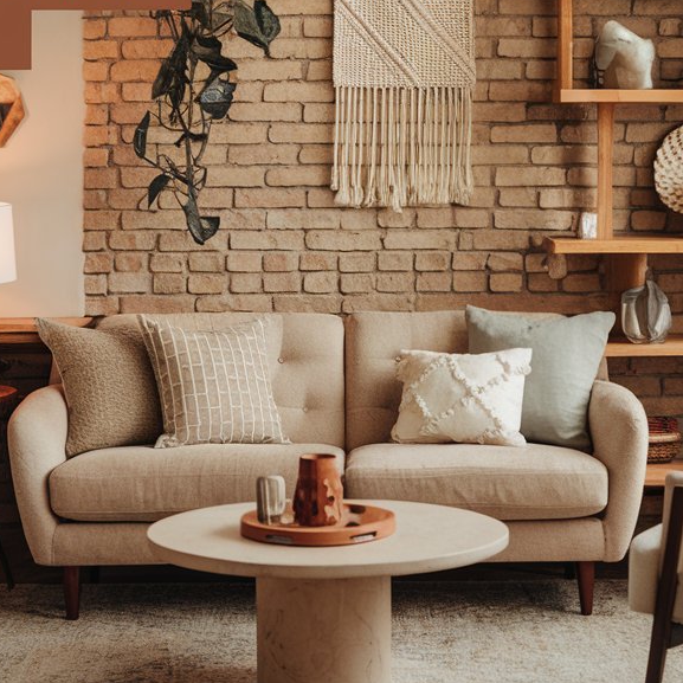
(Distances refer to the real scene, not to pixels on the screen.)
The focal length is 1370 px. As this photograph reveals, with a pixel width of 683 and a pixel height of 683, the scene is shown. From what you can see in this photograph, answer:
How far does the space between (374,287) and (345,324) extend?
250 millimetres

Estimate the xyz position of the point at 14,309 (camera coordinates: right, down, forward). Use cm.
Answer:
(-120, -12, 502)

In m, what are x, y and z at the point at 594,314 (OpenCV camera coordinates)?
(0.85, -0.09, 4.63)

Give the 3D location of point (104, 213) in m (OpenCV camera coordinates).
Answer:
(-0.86, -0.47, 4.99)

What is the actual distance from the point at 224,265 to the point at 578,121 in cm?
140

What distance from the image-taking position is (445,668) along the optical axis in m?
3.80

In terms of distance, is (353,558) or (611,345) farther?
(611,345)

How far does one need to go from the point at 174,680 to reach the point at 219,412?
3.12ft

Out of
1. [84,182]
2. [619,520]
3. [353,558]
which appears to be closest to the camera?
[353,558]

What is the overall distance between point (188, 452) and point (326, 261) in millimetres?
1091

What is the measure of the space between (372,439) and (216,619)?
810 mm

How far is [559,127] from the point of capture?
4.99 metres

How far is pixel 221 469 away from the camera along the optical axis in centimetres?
416

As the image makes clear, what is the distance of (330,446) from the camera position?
14.8 feet

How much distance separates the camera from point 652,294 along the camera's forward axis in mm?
4830

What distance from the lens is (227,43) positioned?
194 inches

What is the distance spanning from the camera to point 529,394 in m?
4.48

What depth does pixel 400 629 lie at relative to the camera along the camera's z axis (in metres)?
4.15

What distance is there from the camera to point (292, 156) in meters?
4.97

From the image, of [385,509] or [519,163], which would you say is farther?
[519,163]

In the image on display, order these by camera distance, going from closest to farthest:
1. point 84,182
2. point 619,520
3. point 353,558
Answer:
1. point 353,558
2. point 619,520
3. point 84,182

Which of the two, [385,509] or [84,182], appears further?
[84,182]

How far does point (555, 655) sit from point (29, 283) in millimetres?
2337
